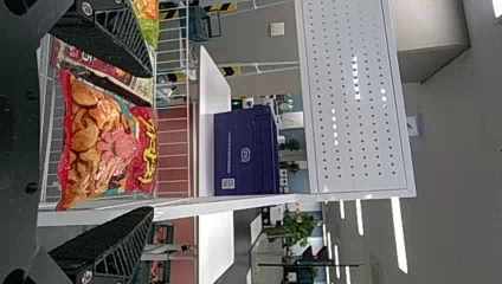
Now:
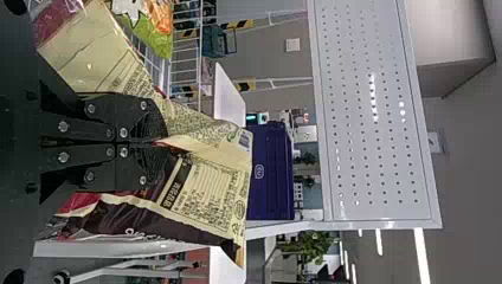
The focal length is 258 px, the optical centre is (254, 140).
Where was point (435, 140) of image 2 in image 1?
[413, 124]
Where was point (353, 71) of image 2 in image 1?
[338, 58]
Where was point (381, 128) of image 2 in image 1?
[364, 113]
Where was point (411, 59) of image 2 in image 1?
[393, 49]
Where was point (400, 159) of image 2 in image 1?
[381, 142]
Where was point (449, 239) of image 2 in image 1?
[423, 217]
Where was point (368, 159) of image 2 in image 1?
[352, 142]
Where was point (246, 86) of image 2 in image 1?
[231, 71]
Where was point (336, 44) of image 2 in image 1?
[322, 31]
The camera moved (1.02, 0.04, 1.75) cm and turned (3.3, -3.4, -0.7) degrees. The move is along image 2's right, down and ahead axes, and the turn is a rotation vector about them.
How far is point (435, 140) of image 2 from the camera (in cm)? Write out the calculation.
In image 1: (413, 124)
Lens distortion: small
Corrected for the turn = (413, 124) rotated by (-3.3, 3.4, 0.7) degrees = (435, 141)
Disparity in y = 141 − 140 = 1 px, too small to triangulate
Depth ≈ 278.8 cm
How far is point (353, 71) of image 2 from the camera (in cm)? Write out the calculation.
In image 1: (338, 58)
Lens distortion: small
Corrected for the turn = (338, 58) rotated by (-3.3, 3.4, 0.7) degrees = (355, 74)
Disparity in y = 74 − 71 = 3 px, too small to triangulate
Depth ≈ 48.9 cm
